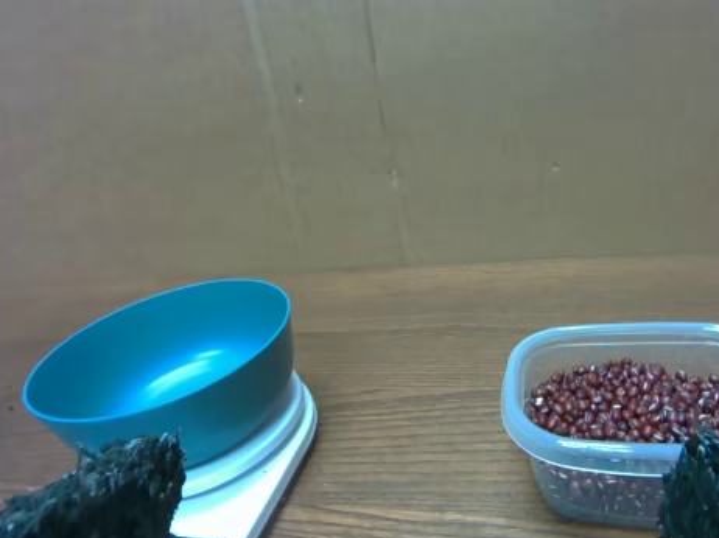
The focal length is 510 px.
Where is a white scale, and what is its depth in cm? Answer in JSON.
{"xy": [237, 487], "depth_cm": 31.6}
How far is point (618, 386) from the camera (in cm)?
31.1
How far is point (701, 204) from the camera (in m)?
0.562
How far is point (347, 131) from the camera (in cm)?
59.9
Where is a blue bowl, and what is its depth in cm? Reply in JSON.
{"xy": [178, 364], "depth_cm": 40.8}
